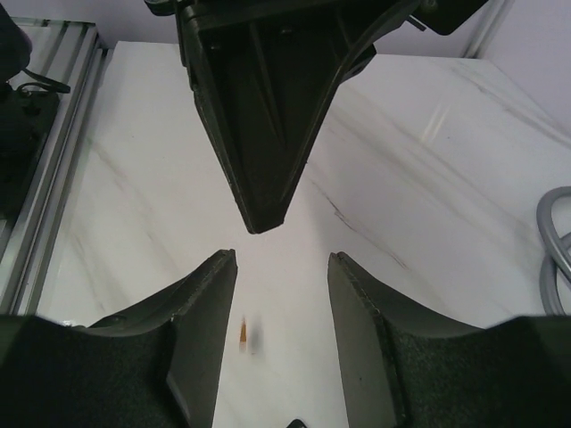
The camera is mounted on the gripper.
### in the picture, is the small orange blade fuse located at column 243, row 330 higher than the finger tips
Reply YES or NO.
NO.

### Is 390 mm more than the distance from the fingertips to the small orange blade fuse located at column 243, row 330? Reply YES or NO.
YES.

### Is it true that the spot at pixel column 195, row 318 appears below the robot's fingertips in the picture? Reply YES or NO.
YES.

